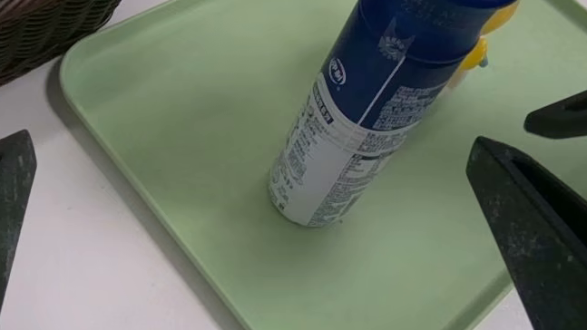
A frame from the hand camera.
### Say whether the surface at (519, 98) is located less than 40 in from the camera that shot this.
Yes

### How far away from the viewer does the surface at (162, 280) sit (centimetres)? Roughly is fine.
Approx. 30 cm

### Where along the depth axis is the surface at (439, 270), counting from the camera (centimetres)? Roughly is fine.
Approx. 34 cm

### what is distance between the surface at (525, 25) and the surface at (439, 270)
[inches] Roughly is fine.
Approx. 9 in

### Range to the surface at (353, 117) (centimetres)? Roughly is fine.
Approx. 25 cm

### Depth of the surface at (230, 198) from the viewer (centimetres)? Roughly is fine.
Approx. 33 cm

